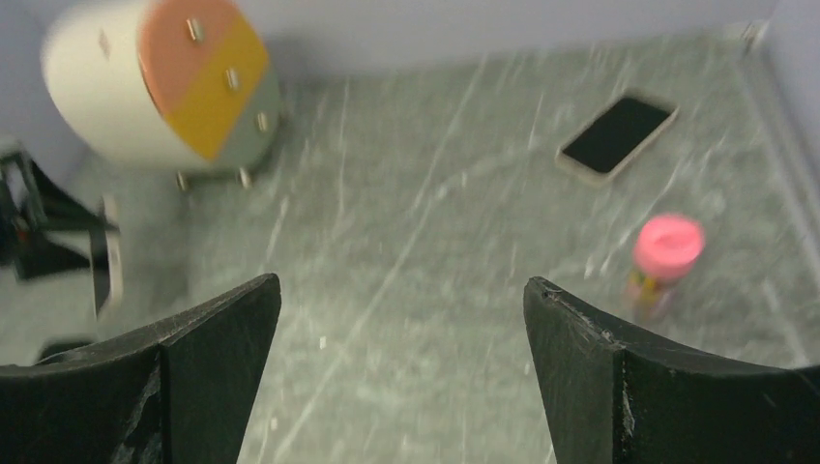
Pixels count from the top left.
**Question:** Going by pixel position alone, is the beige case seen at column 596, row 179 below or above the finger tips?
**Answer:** above

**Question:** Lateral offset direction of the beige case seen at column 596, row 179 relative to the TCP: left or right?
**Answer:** right

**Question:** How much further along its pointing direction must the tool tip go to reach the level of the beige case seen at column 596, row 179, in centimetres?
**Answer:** 28

